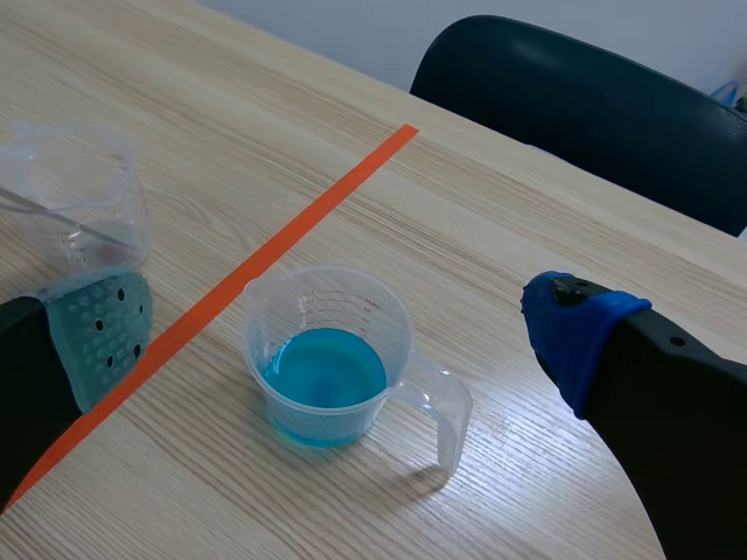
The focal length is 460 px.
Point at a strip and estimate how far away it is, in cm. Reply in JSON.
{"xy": [216, 300], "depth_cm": 35.2}
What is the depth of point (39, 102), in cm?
47.7
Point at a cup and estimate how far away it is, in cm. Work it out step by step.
Position in the image: (341, 298)
Endpoints: (337, 445), (373, 277)
Apparent size = √((373 - 337)² + (445 - 277)²) = 172 px
Real size ≈ 10.6 cm
Distance = focal length × real size / apparent size = 460 × 10.6 / 172 = 28.3 cm
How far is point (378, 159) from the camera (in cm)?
48.8
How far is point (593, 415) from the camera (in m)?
0.093
